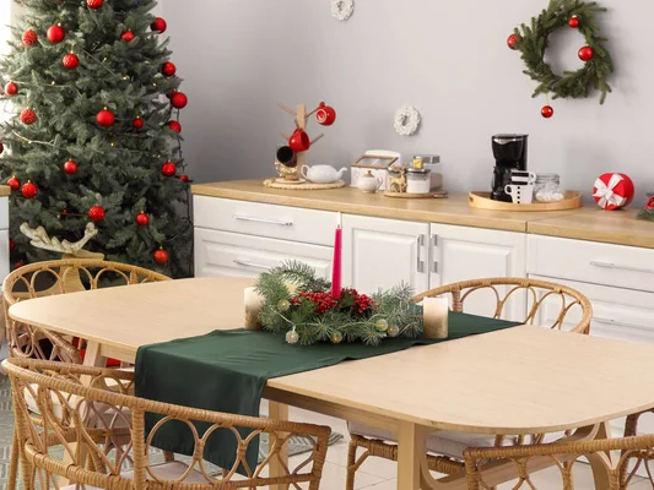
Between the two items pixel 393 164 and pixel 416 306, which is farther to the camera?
pixel 393 164

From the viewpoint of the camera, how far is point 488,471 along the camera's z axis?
3468mm

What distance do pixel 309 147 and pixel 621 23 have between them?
1869 millimetres

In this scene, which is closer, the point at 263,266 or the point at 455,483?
the point at 455,483

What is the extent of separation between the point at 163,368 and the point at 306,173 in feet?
12.3

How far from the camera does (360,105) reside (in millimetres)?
7233

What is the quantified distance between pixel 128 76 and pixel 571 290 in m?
3.16

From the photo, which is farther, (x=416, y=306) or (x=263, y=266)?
(x=263, y=266)

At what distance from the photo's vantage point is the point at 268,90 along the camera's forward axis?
7.75 metres

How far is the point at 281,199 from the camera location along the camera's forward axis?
21.6 feet

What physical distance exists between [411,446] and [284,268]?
0.90 meters

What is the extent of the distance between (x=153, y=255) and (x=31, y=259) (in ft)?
1.89

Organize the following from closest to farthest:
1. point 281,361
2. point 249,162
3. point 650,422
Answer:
point 281,361 < point 650,422 < point 249,162

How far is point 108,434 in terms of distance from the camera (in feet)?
11.7

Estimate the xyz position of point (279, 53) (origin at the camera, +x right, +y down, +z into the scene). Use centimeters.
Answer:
(-23, -92, 765)

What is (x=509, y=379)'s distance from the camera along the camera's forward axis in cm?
327

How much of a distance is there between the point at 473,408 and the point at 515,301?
103 inches

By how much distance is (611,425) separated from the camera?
520 centimetres

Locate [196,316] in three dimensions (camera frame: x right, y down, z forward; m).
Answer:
(-0.33, 0.18, 4.06)

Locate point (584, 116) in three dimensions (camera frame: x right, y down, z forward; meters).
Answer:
(0.99, -0.49, 6.17)

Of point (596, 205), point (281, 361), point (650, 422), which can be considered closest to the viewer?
point (281, 361)

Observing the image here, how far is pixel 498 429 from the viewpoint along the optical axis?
2.82m

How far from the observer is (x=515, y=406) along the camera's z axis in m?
3.01
